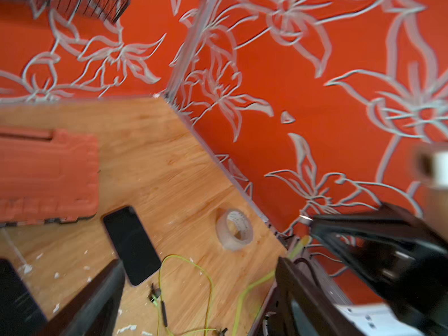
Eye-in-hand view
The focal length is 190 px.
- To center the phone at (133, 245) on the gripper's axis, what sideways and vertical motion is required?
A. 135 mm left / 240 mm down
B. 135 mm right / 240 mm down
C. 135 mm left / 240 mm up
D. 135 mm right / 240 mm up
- A. 135 mm left / 240 mm down
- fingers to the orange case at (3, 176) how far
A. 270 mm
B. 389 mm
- B. 389 mm
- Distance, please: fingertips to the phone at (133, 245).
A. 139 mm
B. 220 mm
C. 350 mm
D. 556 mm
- C. 350 mm
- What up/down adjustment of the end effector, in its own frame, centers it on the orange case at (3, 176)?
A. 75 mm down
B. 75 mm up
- A. 75 mm down
